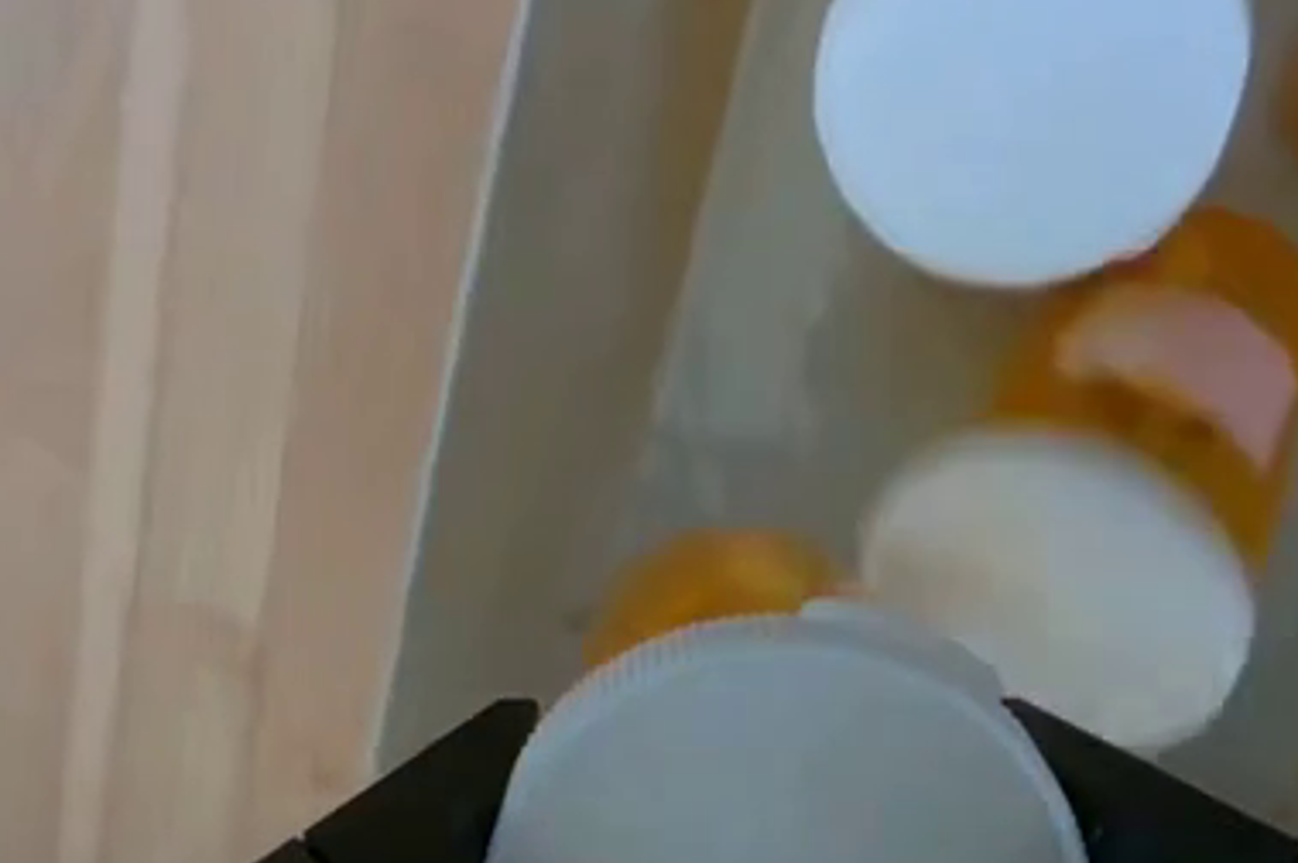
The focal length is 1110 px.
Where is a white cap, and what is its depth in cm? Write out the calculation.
Pixel: (1032, 59)
Opposite edges: (816, 106), (1238, 106)
Span in the image = 1238 - 816 = 422 px
Real span ≈ 4.9 cm
Depth = focal length * real span / span in the image = 1110 * 4.9 / 422 = 12.9 cm
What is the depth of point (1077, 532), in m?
0.141
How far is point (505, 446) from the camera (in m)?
0.220
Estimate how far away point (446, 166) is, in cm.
21.4
